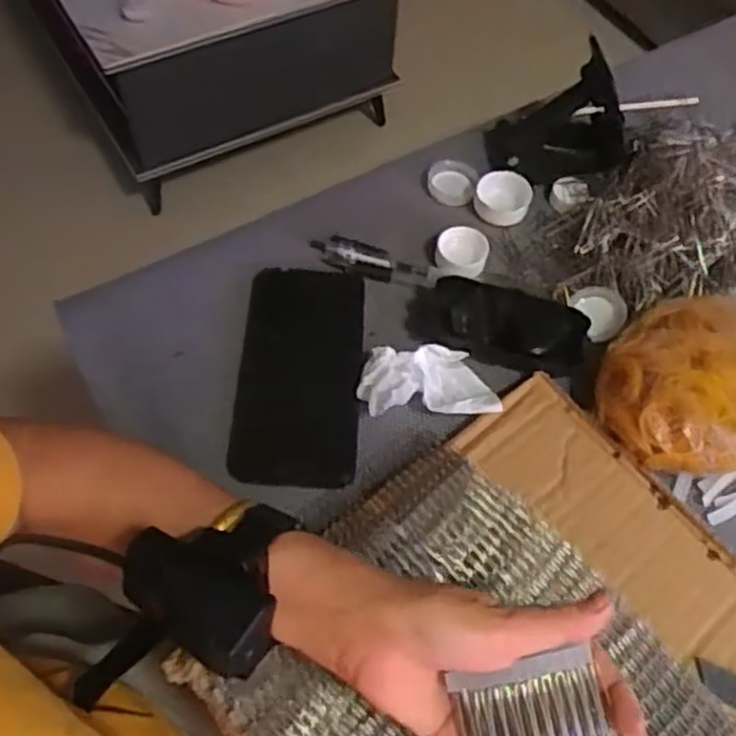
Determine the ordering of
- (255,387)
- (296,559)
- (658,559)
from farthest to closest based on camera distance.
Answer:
1. (255,387)
2. (658,559)
3. (296,559)

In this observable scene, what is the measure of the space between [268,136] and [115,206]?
353mm

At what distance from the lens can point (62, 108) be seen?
154.9 centimetres

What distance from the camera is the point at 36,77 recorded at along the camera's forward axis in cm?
158.4

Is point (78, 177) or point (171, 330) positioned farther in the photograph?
point (78, 177)

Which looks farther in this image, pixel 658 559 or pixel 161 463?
pixel 658 559

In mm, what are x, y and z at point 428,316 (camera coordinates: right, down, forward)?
(44, -38, 535)

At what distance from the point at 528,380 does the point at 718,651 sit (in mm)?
195

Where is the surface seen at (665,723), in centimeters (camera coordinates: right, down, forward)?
(15.6, 18.6, 38.8)

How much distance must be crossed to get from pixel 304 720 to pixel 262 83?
1351 mm

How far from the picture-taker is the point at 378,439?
0.486 meters

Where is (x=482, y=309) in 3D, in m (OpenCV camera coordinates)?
(0.082, -0.042, 0.525)

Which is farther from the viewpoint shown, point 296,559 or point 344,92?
point 344,92

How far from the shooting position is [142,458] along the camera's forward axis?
368 millimetres

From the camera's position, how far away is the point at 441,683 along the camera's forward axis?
335mm

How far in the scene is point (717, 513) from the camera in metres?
0.474

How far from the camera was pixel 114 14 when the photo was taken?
4.190 feet

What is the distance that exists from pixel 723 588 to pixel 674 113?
0.439 meters

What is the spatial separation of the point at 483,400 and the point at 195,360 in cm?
20.1

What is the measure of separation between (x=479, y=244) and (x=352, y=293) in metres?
0.102

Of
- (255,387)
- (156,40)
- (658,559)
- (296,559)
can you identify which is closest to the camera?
(296,559)

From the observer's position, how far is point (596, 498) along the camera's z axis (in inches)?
18.25

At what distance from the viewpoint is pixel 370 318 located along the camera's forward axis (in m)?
0.536
